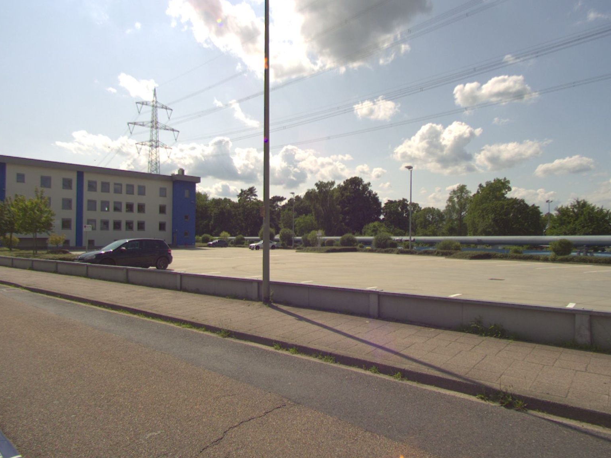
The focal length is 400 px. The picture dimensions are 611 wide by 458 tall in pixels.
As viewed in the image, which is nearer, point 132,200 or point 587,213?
point 587,213

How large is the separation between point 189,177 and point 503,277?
63.6m

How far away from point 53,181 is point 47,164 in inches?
101

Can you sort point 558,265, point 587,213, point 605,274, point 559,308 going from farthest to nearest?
point 587,213 → point 558,265 → point 605,274 → point 559,308

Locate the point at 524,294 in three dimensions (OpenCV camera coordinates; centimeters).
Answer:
(616, 179, 1138)

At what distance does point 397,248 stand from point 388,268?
22.0m

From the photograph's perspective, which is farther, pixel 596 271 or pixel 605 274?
pixel 596 271

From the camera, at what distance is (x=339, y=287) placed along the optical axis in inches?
493

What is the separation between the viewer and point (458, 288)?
12383 millimetres

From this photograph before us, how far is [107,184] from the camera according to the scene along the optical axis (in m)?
64.8

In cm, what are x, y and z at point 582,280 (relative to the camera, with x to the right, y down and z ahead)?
(1095, 196, 1605)

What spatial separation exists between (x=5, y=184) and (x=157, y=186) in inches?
879

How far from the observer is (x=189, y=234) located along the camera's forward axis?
7294 centimetres

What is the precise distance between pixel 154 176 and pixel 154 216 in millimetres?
6942

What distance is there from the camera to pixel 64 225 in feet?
211

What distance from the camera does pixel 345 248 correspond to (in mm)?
45558

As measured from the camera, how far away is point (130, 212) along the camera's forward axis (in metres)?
73.8

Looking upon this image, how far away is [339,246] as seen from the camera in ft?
167

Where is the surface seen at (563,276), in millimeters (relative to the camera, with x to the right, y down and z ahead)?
(11230, 1989, 17634)

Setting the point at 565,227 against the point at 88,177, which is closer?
the point at 565,227

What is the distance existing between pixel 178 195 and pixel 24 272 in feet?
183

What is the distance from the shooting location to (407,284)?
1369 centimetres

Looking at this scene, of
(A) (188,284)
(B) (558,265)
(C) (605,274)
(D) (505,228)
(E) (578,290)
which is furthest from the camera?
(D) (505,228)
